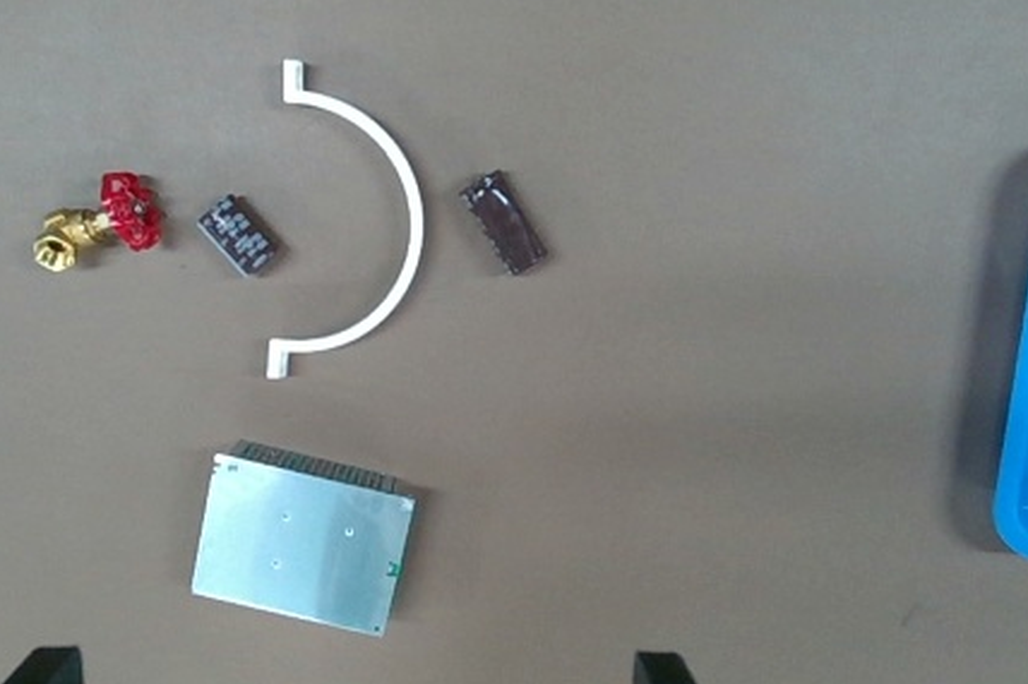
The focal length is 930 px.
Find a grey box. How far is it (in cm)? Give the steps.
Location: (303, 534)
Edges: (204, 514), (401, 559)
Size in pixels = sqrt((401 - 204)^2 + (559 - 514)^2) = 202 px
Physical size ≈ 13.0 cm
Depth = focal length * physical size / size in pixels = 930 * 13.0 / 202 = 59.9 cm
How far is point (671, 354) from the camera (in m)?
0.605
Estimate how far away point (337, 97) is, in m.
0.584
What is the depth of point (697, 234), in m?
0.590
